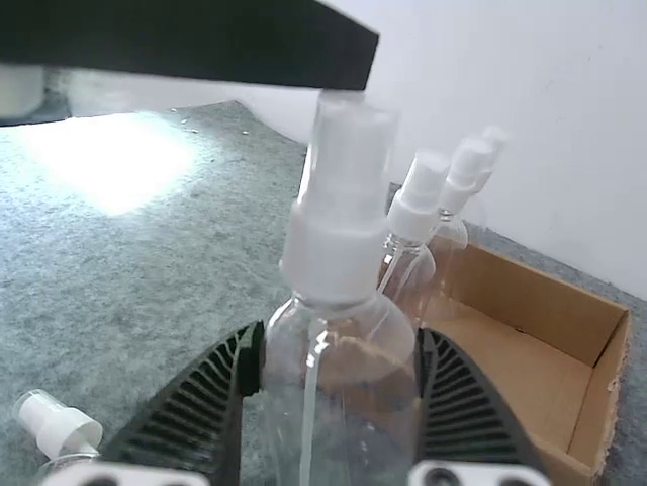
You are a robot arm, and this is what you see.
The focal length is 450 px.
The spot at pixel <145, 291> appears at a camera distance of 0.346 meters.
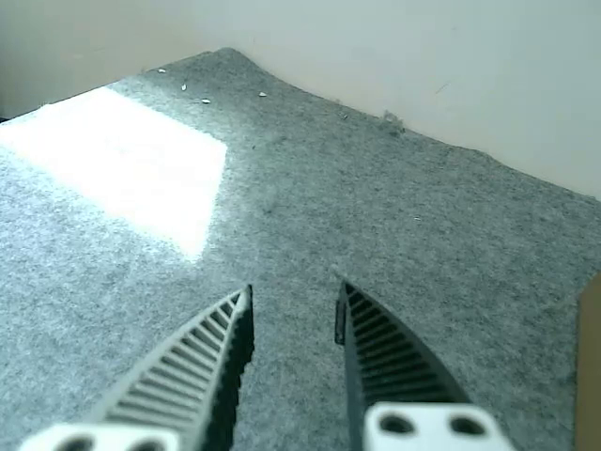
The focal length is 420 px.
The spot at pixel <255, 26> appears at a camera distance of 0.582 meters.
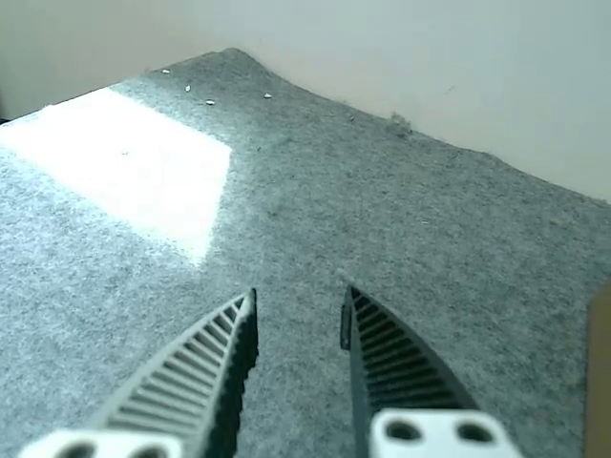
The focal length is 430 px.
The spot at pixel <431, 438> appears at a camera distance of 0.072 meters.
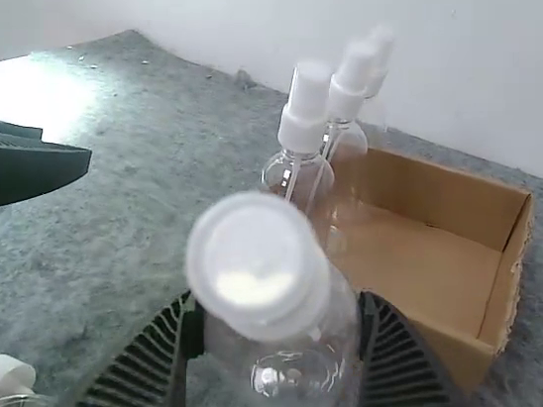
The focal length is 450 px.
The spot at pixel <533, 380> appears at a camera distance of 0.266 meters.
